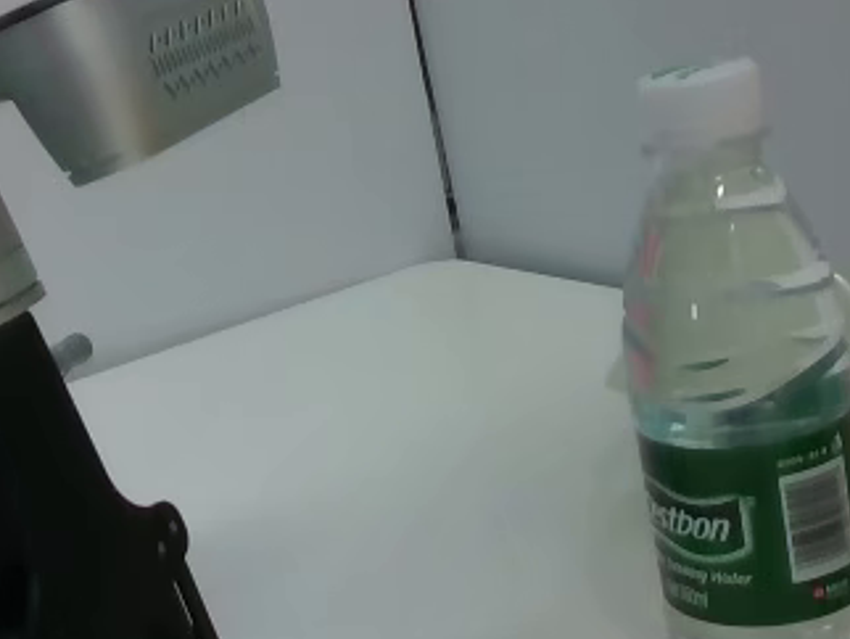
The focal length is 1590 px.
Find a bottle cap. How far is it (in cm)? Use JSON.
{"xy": [706, 104], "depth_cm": 41.1}
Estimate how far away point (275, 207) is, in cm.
100.6
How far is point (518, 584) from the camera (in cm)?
56.6
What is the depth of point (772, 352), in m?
0.424
